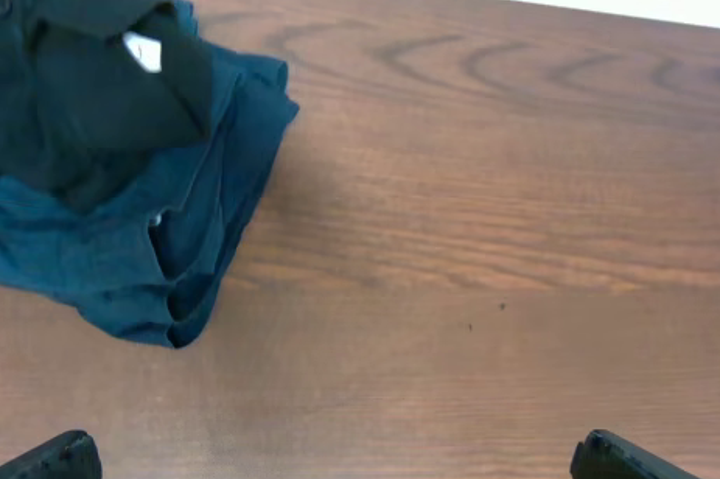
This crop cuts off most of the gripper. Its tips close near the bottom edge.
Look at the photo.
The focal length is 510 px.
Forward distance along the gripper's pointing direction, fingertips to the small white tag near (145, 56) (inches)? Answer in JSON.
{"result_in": 12.4}
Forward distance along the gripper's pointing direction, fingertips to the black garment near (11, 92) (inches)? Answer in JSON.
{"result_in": 9.7}
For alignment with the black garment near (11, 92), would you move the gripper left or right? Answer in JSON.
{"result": "left"}
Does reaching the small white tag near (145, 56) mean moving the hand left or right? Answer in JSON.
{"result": "left"}
